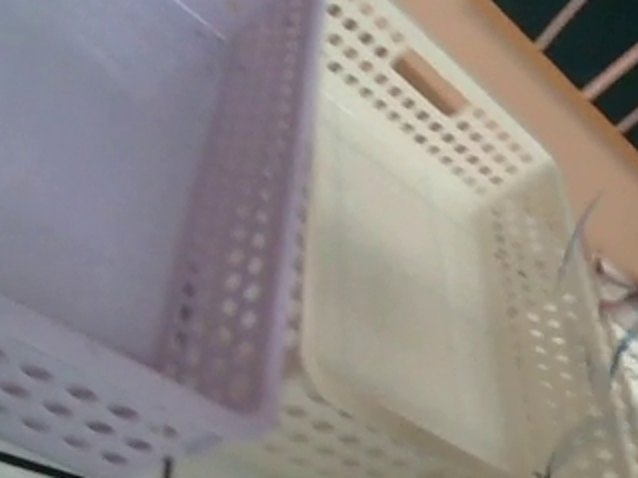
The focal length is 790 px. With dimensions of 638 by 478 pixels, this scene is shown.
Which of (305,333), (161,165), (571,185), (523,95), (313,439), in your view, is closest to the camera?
(305,333)

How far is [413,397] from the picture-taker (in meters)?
0.455

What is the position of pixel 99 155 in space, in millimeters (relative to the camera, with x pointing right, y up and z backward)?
(-101, 38, -381)

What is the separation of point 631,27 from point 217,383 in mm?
496

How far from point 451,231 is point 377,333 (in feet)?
0.553

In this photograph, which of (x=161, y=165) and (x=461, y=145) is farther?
(x=461, y=145)

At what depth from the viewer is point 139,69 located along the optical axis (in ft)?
1.434

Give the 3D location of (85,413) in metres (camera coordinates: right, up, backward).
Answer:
(-0.074, -0.055, -0.253)

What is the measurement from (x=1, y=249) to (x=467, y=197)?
0.400 metres

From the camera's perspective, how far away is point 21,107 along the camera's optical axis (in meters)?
0.363

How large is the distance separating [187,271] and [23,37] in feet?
0.450

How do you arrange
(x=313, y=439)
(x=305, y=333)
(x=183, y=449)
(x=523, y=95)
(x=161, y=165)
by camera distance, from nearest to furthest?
(x=183, y=449)
(x=305, y=333)
(x=313, y=439)
(x=161, y=165)
(x=523, y=95)

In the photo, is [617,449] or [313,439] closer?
[313,439]

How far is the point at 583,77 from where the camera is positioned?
0.658 m

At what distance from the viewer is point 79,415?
0.255m

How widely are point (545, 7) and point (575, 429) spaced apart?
12.90 inches

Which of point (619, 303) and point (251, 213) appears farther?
point (619, 303)

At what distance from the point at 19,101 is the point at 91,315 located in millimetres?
106

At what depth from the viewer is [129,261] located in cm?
35.8

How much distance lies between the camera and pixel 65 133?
1.229 ft

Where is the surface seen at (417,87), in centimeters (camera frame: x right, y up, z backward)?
(7.1, 10.8, -57.4)

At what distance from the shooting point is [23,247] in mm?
324

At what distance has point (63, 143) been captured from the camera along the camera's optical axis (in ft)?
1.215
